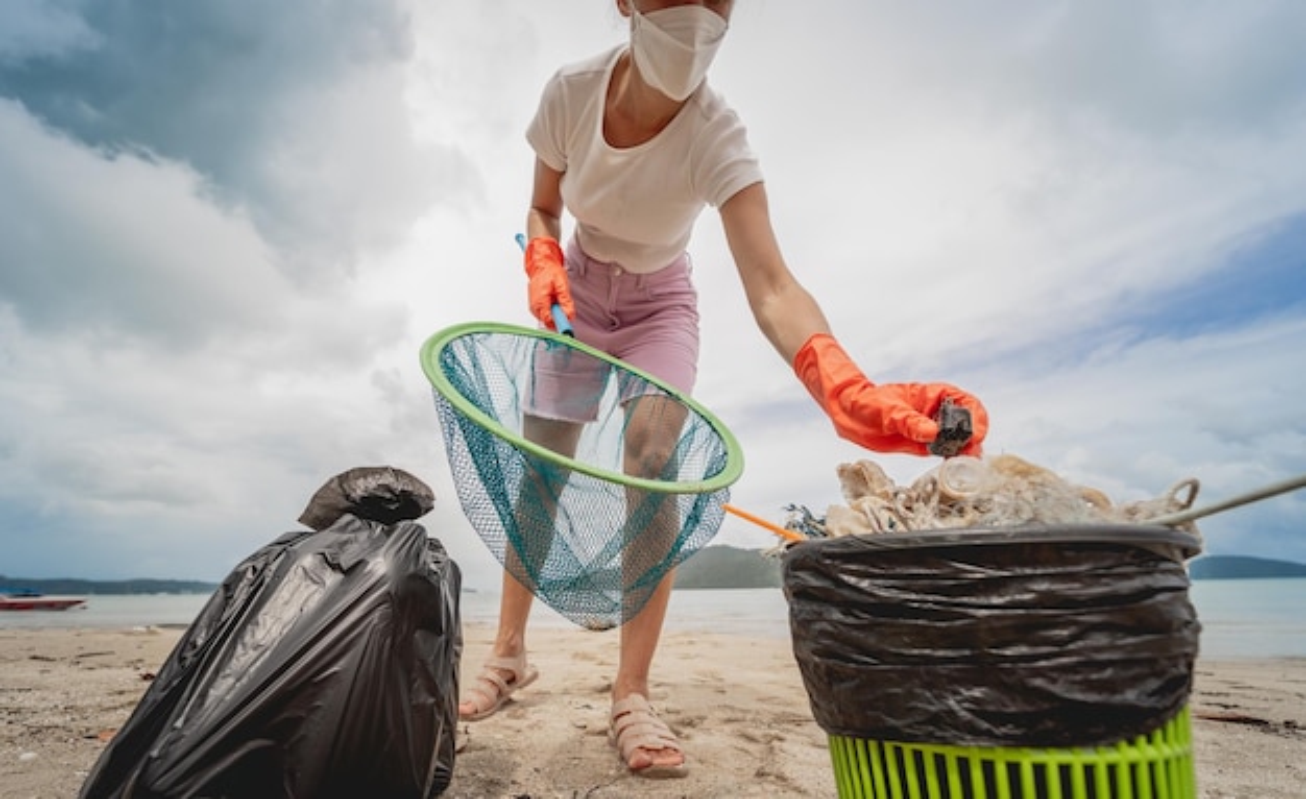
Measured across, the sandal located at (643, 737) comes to 8.1cm.
